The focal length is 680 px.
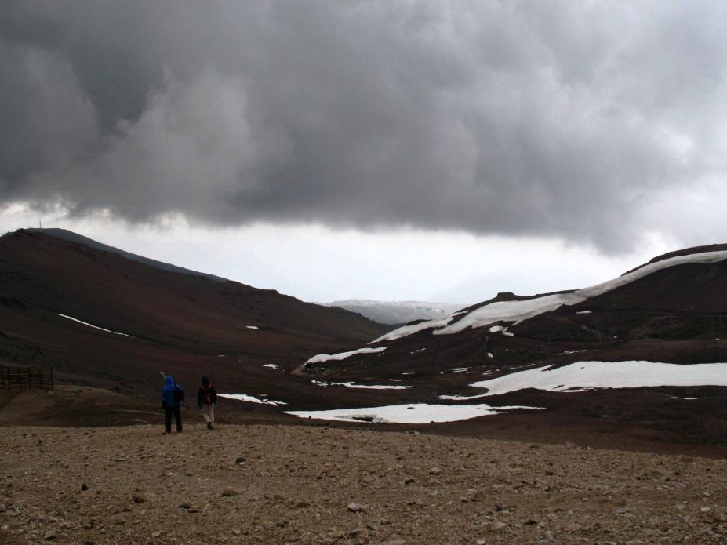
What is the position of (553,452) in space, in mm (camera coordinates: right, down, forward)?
(4585, 4341, 16510)

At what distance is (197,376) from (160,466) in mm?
62391

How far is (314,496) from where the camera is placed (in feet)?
37.7

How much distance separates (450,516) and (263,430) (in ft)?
36.1

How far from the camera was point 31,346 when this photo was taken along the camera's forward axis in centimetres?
6939

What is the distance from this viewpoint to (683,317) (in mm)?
74736

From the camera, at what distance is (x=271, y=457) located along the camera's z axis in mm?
15074

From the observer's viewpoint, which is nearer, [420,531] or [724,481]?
[420,531]

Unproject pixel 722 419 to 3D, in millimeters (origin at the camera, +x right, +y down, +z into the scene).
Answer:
(17540, 7202, 33399)

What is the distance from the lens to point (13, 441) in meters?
20.7

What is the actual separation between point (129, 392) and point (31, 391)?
50.2 ft

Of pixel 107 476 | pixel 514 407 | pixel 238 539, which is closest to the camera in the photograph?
pixel 238 539

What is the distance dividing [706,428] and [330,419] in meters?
19.0

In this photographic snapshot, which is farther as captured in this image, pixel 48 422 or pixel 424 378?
pixel 424 378

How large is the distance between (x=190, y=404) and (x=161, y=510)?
38.2 m

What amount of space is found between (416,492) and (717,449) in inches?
824

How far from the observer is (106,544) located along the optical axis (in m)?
9.13

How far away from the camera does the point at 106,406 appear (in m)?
31.1

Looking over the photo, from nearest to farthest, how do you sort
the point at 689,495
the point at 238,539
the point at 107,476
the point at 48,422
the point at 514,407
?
the point at 238,539
the point at 689,495
the point at 107,476
the point at 48,422
the point at 514,407

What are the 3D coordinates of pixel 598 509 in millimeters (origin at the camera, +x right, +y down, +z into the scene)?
(3499, 3524, 10179)

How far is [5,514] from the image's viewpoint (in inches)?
421

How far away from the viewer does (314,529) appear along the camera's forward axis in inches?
371
